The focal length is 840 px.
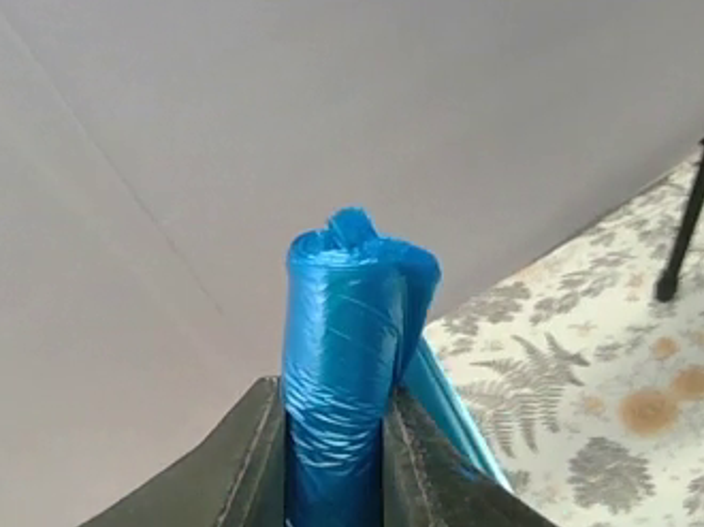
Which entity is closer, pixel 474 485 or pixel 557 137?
pixel 474 485

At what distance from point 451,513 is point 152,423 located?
671mm

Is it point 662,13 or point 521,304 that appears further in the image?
point 521,304

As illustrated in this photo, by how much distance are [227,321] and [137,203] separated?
13.9 cm

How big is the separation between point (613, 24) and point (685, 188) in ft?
0.58

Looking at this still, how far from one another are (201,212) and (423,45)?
20.0 centimetres

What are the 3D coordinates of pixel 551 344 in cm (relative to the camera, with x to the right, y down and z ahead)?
(16.7, 6.8, 69.9)

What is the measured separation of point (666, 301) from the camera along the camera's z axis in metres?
0.69

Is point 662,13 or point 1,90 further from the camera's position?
point 662,13

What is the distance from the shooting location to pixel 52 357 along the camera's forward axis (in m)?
0.64

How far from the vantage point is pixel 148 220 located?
1.973ft

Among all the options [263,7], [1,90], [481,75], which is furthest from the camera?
[481,75]

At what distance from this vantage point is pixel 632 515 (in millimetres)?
589

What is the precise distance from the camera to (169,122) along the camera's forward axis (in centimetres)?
56.4

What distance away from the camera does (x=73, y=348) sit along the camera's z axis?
642 mm

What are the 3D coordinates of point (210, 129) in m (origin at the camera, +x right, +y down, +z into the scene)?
(-0.098, -0.092, 0.579)

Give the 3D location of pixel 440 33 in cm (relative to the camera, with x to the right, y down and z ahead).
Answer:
(6.3, -16.4, 60.4)

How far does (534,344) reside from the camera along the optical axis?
27.78 inches

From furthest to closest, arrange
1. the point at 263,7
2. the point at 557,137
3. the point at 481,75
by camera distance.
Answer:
the point at 557,137, the point at 481,75, the point at 263,7

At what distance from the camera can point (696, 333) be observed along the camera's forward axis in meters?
0.66

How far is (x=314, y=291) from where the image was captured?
12.2 centimetres

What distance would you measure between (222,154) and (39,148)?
12.3 cm
